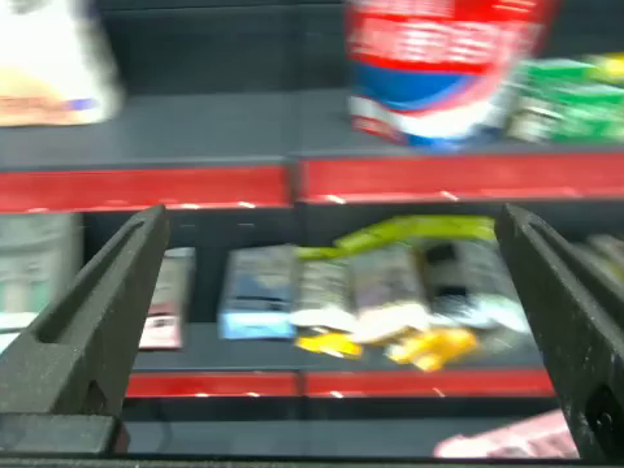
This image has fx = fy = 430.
Along the viewing direction, how far away is the spot at 375,60 in cm? Just the number.
=> 36.7
Along the viewing direction, how far away is the spot at 260,168 in cm? Just the number.
=> 40.3
Along the viewing direction, how far away is the spot at 599,29 in cm? Just the number.
=> 62.4
Along the viewing direction, how far away is the spot at 459,319 in cm? Just the number.
=> 65.0
Along the viewing direction, how far away is the spot at 89,198 in cm? Just the number.
=> 41.5
Along the viewing direction, how far away is the spot at 403,213 in cm? Just the number.
=> 81.4
For this image, determine the depth of the spot at 558,48. In cm, please. Just the number.
=> 58.4
Judging from the image, how far is the spot at 558,48 from the spot at 89,198 in cm? Just the number.
=> 61.3
